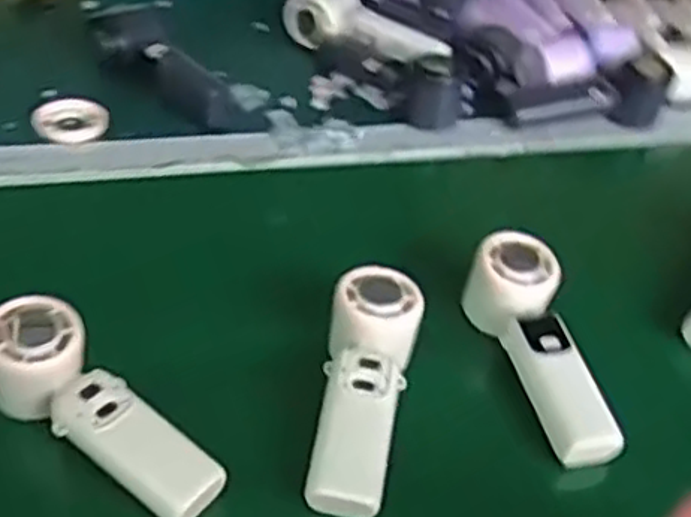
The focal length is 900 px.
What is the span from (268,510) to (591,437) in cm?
20.3

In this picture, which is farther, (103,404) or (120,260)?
(120,260)

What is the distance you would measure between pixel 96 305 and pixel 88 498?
122 millimetres

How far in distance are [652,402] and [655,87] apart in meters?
0.309

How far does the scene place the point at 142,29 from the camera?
2.675ft

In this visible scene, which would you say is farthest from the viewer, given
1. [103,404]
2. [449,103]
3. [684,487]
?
[449,103]

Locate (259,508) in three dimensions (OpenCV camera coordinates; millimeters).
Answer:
(-51, 148, 528)

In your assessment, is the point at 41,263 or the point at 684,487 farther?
the point at 684,487

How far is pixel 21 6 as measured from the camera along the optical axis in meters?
0.912

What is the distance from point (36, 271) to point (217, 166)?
190 mm

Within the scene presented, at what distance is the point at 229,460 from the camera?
1.767 feet

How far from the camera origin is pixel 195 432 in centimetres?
54.2

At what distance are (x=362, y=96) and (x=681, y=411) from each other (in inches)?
15.65

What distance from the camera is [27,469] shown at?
523mm

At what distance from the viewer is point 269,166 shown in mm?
765

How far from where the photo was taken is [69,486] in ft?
1.712

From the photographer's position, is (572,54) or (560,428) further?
(572,54)

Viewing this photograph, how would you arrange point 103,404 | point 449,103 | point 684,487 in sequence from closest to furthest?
point 103,404, point 684,487, point 449,103

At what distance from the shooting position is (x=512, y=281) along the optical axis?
61.4 centimetres

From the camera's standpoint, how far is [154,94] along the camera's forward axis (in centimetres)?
78.5

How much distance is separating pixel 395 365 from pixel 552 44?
17.97 inches

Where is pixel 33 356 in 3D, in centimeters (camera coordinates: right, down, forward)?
(-17.9, 5.6, 51.1)

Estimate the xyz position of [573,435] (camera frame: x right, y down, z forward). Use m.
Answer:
(0.142, 0.110, 0.562)
